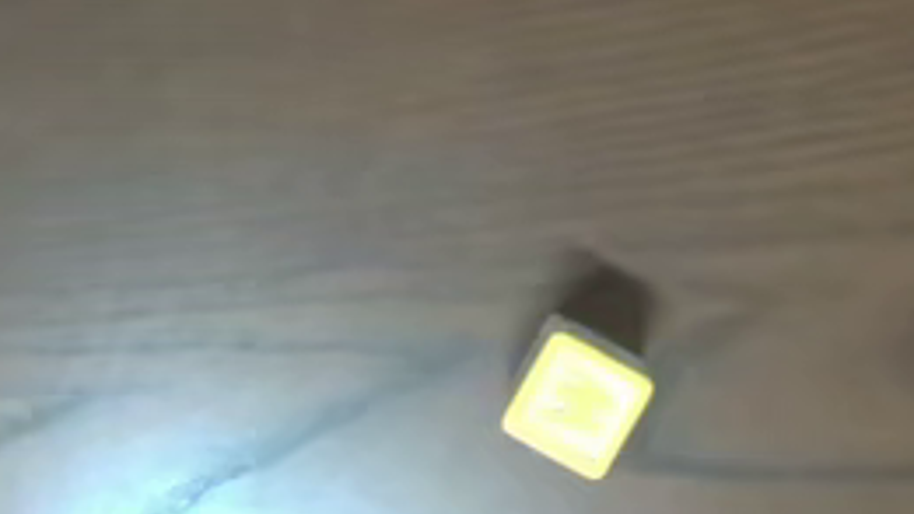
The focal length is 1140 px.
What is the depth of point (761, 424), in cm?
32.6
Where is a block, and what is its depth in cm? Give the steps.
Position in the image: (586, 386)
Edge pixels: (546, 452), (609, 343)
Apparent size = √((609 - 546)² + (452 - 343)²) = 126 px
Real size ≈ 3.3 cm
Distance from the camera = focal length · real size / apparent size = 1140 · 3.3 / 126 = 29.9 cm
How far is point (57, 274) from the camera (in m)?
0.334
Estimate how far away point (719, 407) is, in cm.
32.7
